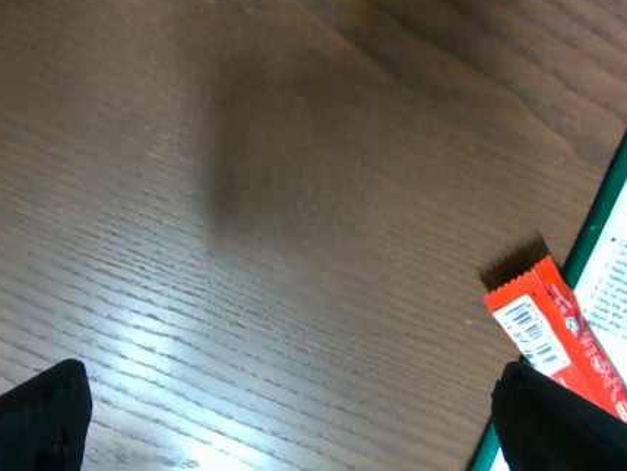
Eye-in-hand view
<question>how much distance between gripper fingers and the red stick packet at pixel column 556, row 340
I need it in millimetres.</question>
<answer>roughly 143 millimetres</answer>
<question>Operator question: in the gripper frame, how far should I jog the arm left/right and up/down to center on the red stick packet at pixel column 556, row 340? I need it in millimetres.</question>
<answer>right 107 millimetres, then down 54 millimetres</answer>
